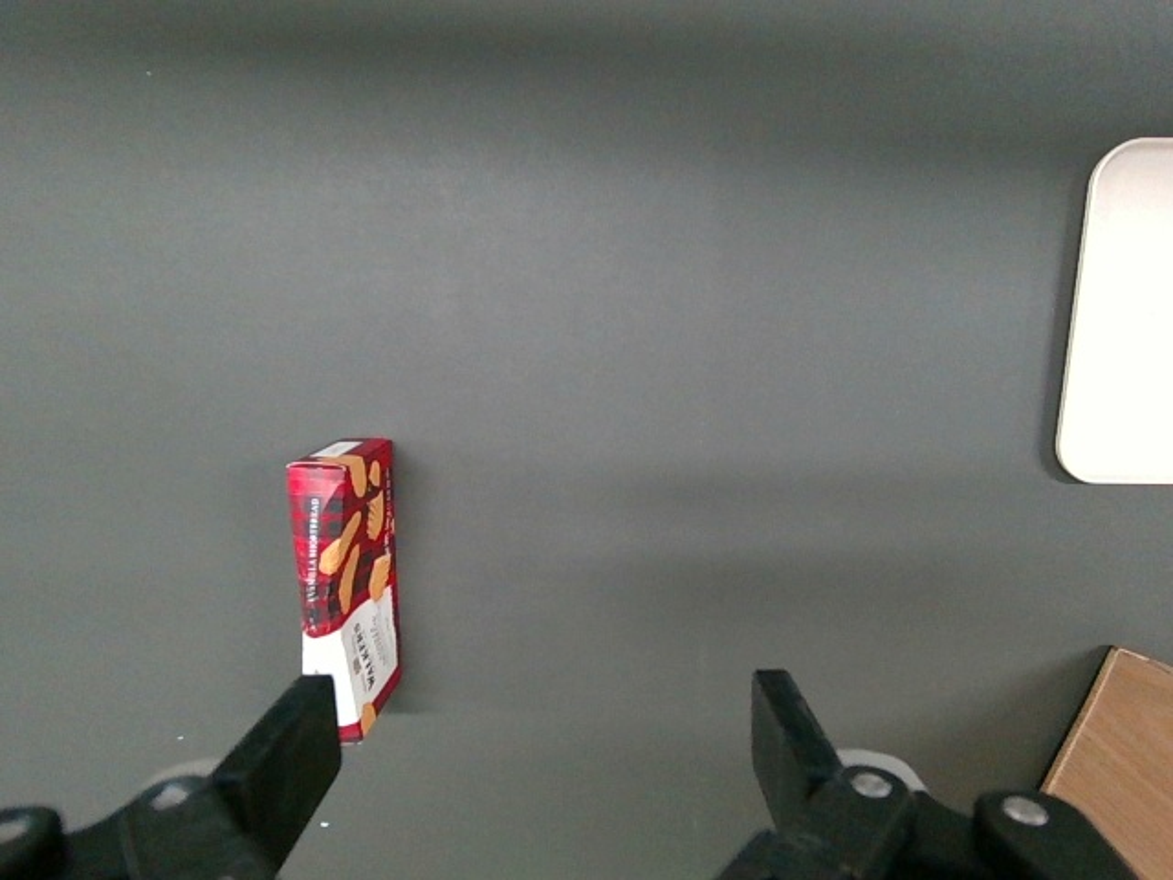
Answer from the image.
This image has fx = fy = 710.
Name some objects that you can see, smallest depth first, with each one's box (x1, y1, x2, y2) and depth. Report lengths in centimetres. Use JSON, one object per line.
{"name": "red shortbread cookie box", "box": [288, 438, 401, 742], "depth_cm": 45.9}
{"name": "brown wooden block", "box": [1043, 647, 1173, 880], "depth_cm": 54.2}

